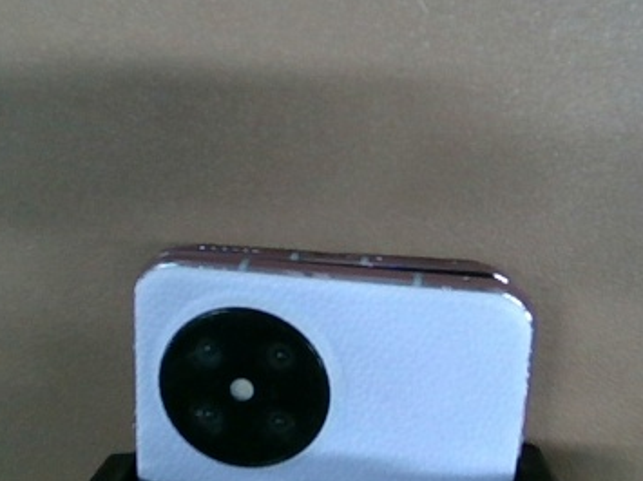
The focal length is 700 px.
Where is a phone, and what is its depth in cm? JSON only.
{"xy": [334, 398], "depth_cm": 12.7}
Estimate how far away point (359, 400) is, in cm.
12.7
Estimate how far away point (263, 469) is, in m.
0.13
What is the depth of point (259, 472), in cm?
13.1
